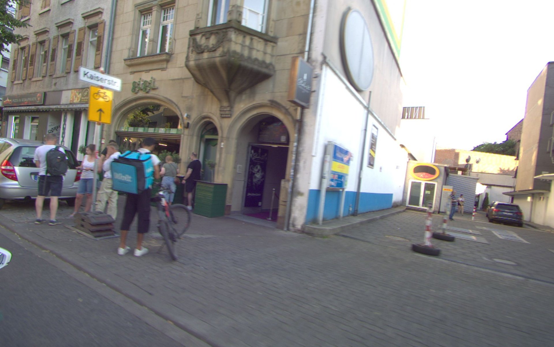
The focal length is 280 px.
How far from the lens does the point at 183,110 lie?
995 centimetres

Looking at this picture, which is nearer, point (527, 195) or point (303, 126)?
point (303, 126)

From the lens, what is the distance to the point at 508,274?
5645mm

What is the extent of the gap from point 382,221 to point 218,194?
7.22 m

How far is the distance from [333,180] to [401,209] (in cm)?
1250

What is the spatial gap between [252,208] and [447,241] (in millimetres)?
6291

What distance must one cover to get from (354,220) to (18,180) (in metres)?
9.20

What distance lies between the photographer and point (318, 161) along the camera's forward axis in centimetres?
764

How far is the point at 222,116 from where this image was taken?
29.5ft

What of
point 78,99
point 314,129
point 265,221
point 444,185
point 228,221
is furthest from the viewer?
point 444,185

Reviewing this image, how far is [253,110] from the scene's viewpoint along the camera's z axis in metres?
8.62

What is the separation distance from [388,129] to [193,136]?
9.87 metres

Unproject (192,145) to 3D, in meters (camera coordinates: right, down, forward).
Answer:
(-2.93, -1.19, 9.76)

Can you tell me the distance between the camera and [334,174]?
8.09m

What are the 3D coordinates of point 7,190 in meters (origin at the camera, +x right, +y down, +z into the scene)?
(-5.60, 0.18, 5.89)

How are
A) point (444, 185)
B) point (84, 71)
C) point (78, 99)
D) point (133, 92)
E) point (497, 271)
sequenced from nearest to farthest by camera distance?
point (84, 71)
point (497, 271)
point (133, 92)
point (78, 99)
point (444, 185)

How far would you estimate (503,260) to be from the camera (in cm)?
707

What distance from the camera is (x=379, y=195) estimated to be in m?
14.9

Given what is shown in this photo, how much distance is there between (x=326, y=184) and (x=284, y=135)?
2.05 metres

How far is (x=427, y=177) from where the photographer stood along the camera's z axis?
2194 cm

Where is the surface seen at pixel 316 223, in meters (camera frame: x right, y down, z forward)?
(1.06, 1.14, 7.99)

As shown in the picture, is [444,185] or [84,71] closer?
[84,71]
